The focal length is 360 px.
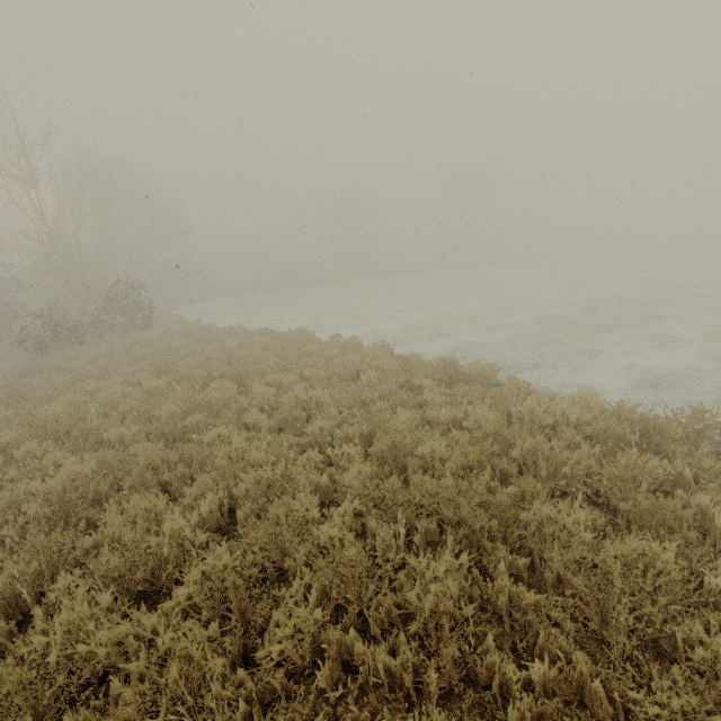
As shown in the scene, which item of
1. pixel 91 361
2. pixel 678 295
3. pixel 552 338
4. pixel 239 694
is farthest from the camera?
pixel 678 295

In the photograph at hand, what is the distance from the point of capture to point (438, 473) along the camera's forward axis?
15.8 ft

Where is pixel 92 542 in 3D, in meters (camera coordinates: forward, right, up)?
(4.36, -3.24, -2.20)

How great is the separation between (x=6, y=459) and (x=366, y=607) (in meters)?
7.67

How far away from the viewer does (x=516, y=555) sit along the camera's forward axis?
3434 mm

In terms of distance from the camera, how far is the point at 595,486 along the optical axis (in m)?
4.07

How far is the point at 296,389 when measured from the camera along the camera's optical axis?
7.57 metres

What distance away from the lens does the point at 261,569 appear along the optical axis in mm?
3939

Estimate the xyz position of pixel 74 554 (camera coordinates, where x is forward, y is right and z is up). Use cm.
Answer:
(398, -315, -215)

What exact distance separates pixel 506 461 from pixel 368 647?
2689 millimetres

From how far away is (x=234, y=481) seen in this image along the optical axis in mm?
4871

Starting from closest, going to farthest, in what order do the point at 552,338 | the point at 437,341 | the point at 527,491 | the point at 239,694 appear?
the point at 239,694, the point at 527,491, the point at 552,338, the point at 437,341

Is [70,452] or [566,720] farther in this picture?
[70,452]

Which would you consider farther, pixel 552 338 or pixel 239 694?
pixel 552 338

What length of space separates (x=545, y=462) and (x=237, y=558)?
150 inches

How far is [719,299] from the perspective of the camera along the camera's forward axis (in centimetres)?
1417

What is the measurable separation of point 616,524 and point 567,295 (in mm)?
18268

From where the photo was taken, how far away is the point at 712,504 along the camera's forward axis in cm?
370

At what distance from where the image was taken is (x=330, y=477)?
5062 millimetres
